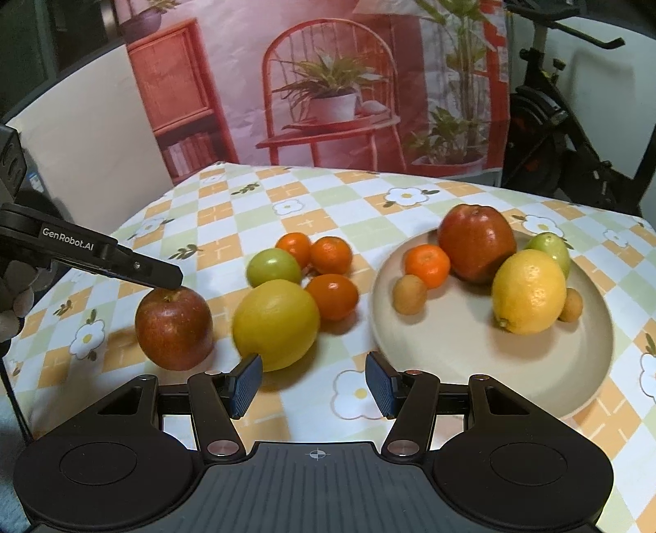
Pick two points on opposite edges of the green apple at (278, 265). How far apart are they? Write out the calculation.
Actual size ~ 4.3 cm
Endpoints: (246, 269), (298, 264)
Size in pixels = sqrt((298 - 246)**2 + (269 - 264)**2) = 52 px
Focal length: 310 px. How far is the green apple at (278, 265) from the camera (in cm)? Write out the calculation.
Distance from the camera = focal length * actual size / size in pixels = 310 * 4.3 / 52 = 25.6 cm
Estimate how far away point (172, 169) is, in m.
0.789
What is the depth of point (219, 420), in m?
0.069
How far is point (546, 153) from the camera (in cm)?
85.4
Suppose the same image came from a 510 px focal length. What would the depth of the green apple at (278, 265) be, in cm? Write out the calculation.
Distance from the camera = focal length * actual size / size in pixels = 510 * 4.3 / 52 = 42.2 cm
